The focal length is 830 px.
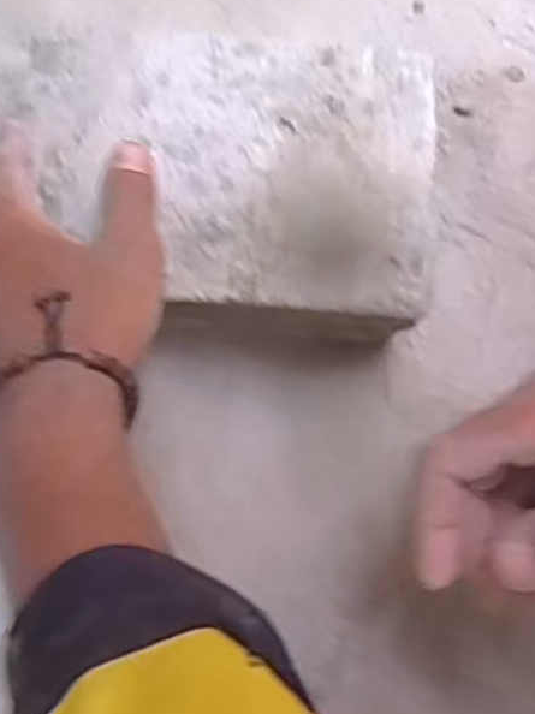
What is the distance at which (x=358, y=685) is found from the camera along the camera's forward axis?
458 millimetres

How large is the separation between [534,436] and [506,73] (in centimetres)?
28.9

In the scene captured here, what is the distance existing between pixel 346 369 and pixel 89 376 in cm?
23.6

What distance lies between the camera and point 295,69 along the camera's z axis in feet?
1.292

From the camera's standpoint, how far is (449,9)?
1.629 feet

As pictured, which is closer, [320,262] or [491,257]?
[320,262]

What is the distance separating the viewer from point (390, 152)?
0.391 meters

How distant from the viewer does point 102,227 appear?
0.315m

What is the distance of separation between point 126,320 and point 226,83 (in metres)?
0.162

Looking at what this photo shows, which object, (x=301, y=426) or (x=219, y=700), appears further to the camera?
(x=301, y=426)

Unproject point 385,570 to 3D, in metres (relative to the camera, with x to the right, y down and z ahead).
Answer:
(0.063, 0.110, 0.463)

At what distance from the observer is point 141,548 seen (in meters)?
0.230

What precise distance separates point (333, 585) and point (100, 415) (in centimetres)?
24.4

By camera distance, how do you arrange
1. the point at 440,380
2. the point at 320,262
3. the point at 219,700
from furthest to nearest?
the point at 440,380 → the point at 320,262 → the point at 219,700

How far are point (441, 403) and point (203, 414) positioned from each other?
133 millimetres

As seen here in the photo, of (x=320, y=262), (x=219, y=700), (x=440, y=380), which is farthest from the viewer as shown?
(x=440, y=380)

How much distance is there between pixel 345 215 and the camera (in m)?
0.387

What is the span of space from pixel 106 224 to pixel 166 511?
20.3 cm

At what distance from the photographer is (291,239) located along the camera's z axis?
0.385 metres

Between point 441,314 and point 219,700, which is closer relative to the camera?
point 219,700

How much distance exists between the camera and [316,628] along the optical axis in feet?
1.515

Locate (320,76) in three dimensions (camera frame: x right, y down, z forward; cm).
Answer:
(2.6, -13.8, 39.2)

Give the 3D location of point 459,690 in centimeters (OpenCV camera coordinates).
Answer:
(9.9, 16.8, 46.0)
